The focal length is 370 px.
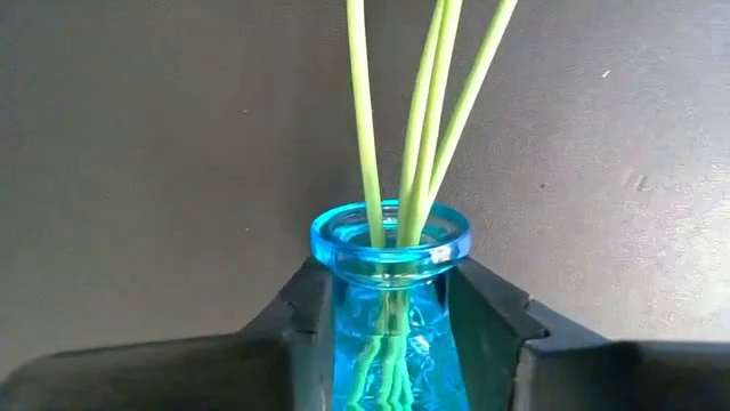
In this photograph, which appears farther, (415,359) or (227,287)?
(227,287)

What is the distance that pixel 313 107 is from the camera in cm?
12.3

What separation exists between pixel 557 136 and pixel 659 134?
0.038 metres

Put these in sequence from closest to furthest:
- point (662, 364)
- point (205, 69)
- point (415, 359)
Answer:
point (662, 364) < point (415, 359) < point (205, 69)

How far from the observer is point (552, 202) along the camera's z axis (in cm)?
13.6

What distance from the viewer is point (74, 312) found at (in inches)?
5.42

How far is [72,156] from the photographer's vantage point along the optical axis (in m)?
0.123

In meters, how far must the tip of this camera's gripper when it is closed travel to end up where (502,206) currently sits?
0.050

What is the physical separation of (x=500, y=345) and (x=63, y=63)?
5.84 inches

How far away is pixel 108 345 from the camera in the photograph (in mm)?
141

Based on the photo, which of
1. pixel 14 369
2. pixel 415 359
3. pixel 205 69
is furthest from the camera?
pixel 14 369

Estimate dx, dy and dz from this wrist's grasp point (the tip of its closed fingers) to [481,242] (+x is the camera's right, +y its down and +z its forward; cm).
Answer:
(3.1, -0.5, 3.0)

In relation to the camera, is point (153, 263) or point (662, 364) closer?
point (662, 364)

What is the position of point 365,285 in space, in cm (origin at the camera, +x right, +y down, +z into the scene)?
(-0.1, 1.8, 8.6)

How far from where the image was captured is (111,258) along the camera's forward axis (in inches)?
5.24

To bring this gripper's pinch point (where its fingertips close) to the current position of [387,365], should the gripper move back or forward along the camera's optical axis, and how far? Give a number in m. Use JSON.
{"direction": "back", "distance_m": 0.021}

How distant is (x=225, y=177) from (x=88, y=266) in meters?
0.061

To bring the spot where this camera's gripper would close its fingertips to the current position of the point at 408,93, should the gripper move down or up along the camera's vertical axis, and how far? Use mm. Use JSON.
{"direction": "up", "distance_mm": 56}

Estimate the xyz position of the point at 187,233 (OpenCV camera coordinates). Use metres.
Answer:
(-0.066, 0.009, 0.132)

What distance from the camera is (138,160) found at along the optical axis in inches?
4.91

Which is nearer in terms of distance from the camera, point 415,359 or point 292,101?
point 415,359

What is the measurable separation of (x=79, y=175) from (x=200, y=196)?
41 millimetres

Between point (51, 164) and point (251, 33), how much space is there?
0.081m

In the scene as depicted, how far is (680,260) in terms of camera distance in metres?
0.144

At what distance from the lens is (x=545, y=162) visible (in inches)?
5.21

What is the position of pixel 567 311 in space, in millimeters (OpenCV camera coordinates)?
(79, 42, 148)

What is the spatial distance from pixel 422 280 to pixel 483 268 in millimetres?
16
